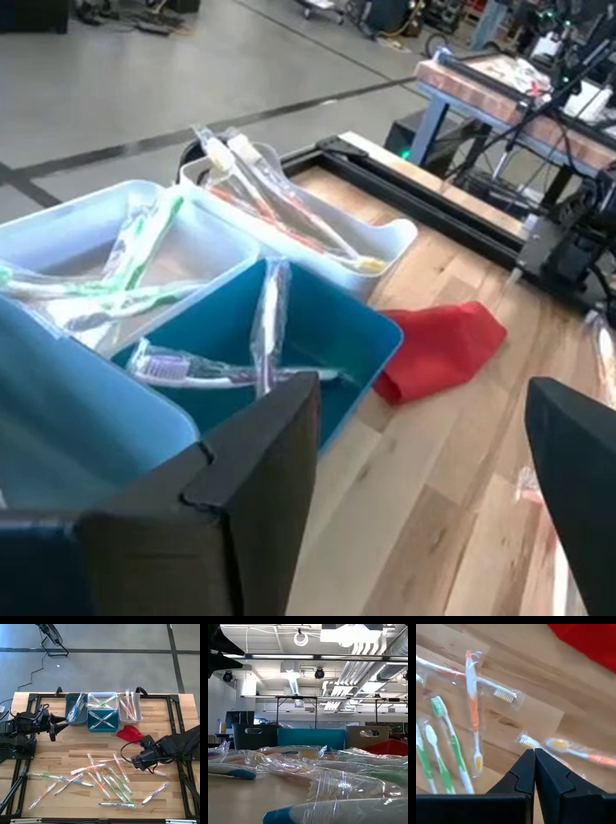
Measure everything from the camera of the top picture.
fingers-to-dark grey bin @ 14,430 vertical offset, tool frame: down by 115 mm
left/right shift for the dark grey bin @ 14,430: left by 217 mm
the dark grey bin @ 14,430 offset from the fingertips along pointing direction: 175 mm
